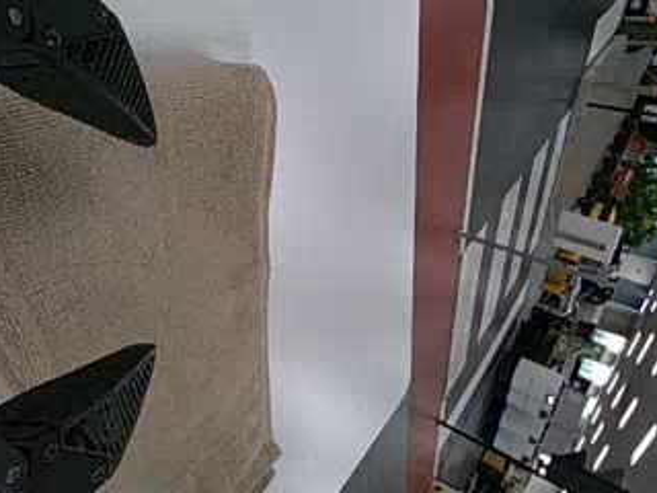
1. Distance, the spot at pixel (146, 434) to the spot at pixel (245, 81)?
[A] 10.3in
[B] 5.2in
A
2. Give me the depth of the spot at pixel (366, 434).
[A] 43.2in
[B] 28.9in
B
3. Compare the depth of the spot at pixel (146, 434) and the spot at pixel (64, 222); which is closer to the camera?
[A] the spot at pixel (64, 222)
[B] the spot at pixel (146, 434)
A
4. Checking: how far is the spot at pixel (479, 216) from my camera right now?
[A] 14.1in
[B] 30.7in
[C] 145.6in
[D] 66.9in
C
